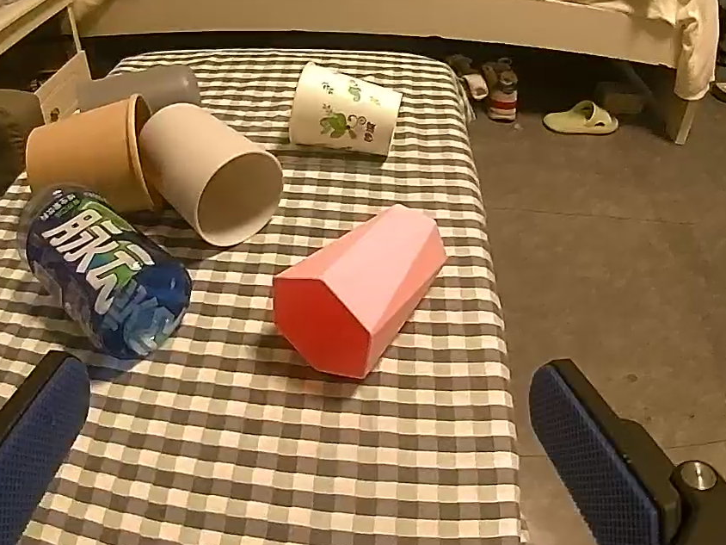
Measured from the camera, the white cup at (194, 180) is 32 cm away.
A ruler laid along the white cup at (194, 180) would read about 11 cm.
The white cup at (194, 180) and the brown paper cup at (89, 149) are 8 cm apart.
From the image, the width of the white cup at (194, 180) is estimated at 6 cm.
